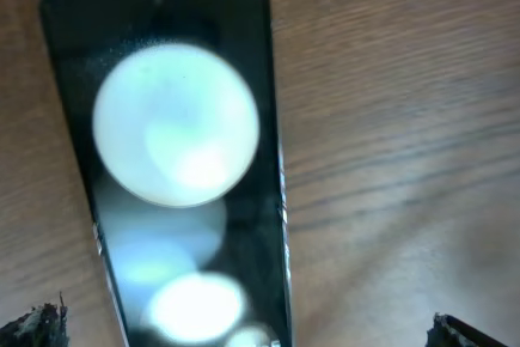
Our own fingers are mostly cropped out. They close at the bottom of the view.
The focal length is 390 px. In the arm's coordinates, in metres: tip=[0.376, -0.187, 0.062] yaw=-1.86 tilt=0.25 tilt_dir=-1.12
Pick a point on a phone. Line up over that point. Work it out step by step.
Phone: pixel (159, 46)
Spot straight below the gripper: (221, 233)
Offset right in the picture ≈ -0.020 m
Offset up in the picture ≈ 0.070 m
Picture right, in the arm's axes = (cos(yaw), sin(yaw)) = (cos(-1.86), sin(-1.86)) = (-0.285, -0.958)
Picture up, in the arm's axes = (-sin(yaw), cos(yaw)) = (0.958, -0.285)
Move = offset right * picture right + offset up * picture up = -0.020 * (-0.285, -0.958) + 0.070 * (0.958, -0.285) = (0.073, -0.001) m
Goal = tip + move = (0.376, -0.187) + (0.073, -0.001) = (0.449, -0.188) m
Distance to move = sqrt(0.073^2 + (-0.001)^2) = 0.073 m
Already lined up (within 0.02 m)? 0.073 >= 0.02, so no
